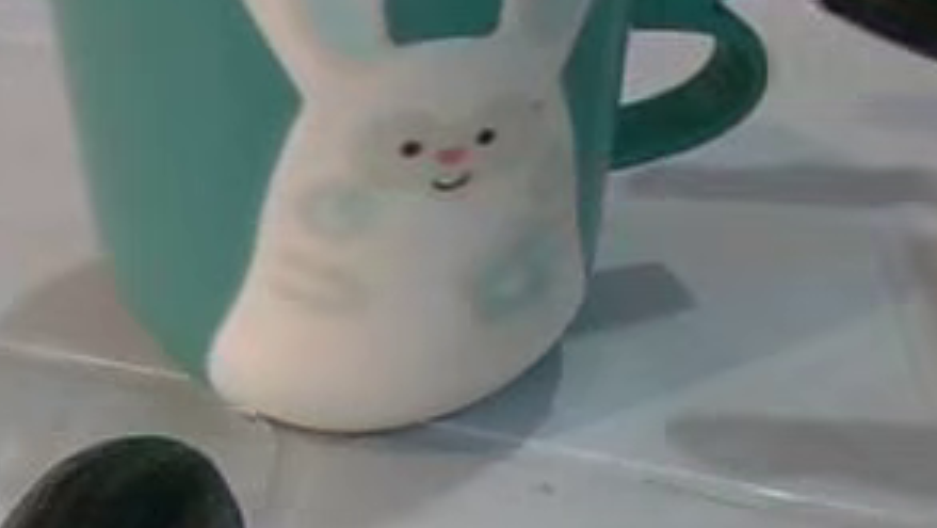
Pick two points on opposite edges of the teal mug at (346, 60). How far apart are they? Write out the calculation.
Real span ≈ 10.6 cm
Edge pixels: (65, 60), (765, 60)
Span in the image = 765 - 65 = 700 px
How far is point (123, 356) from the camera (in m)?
0.208
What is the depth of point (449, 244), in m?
0.172
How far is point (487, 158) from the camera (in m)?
0.165
